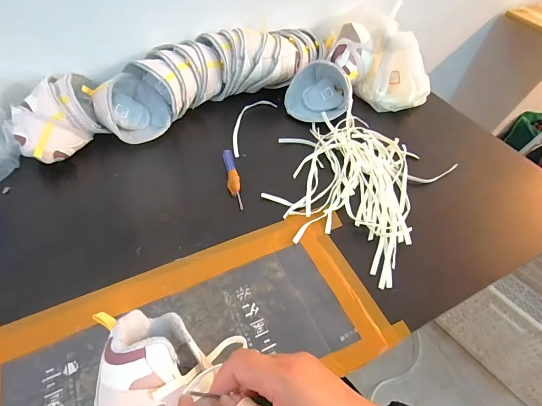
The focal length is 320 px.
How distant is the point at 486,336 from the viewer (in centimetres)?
107.6

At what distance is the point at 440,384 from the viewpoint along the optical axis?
103.1 cm

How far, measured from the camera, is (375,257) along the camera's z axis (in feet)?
1.420

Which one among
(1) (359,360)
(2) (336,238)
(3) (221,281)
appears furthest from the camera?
(2) (336,238)

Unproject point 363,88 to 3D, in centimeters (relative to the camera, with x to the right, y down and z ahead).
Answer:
(19.2, -23.9, 66.9)

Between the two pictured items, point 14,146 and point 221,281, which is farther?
point 14,146

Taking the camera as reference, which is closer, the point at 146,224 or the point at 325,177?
the point at 146,224

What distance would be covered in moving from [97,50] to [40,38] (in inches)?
3.33

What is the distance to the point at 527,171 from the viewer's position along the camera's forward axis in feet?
1.794

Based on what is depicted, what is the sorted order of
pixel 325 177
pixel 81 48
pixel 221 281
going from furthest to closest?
pixel 81 48 > pixel 325 177 > pixel 221 281

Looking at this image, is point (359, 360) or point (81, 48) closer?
point (359, 360)

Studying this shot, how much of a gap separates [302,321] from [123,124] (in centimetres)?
43.7

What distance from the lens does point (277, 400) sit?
22.9 centimetres

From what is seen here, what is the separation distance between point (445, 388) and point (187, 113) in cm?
112.3

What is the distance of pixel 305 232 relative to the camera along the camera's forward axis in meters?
0.448

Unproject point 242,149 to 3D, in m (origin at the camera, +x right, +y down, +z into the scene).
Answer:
(-0.057, -0.106, 0.644)

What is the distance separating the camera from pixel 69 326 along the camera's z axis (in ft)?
1.194

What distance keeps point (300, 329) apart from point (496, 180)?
17.25 inches

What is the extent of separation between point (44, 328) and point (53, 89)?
0.357 m

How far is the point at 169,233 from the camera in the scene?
1.495 feet

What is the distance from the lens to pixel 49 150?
1.595 ft

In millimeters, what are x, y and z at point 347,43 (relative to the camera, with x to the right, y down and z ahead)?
(154, -322, 649)

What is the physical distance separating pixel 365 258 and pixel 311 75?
0.376 meters
